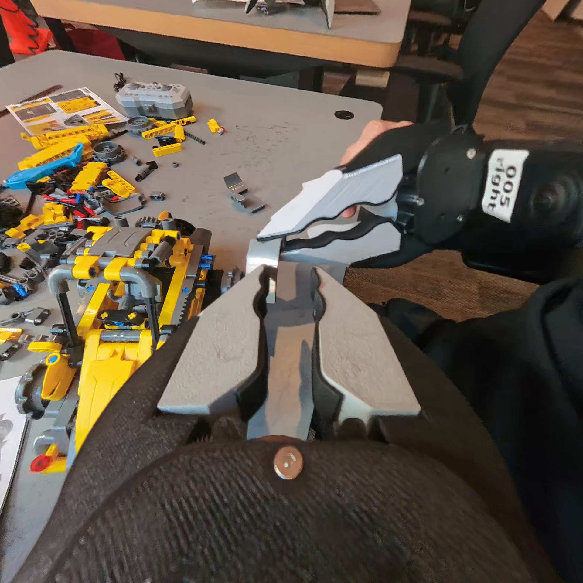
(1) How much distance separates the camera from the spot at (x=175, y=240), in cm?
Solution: 16 cm
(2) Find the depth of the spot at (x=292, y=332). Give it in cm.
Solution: 21 cm
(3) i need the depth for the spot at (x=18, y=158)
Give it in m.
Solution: 0.33 m
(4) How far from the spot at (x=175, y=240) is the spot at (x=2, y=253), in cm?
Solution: 22 cm
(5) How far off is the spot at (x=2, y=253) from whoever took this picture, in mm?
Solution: 237 mm
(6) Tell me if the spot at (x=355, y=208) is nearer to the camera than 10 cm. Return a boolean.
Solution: False
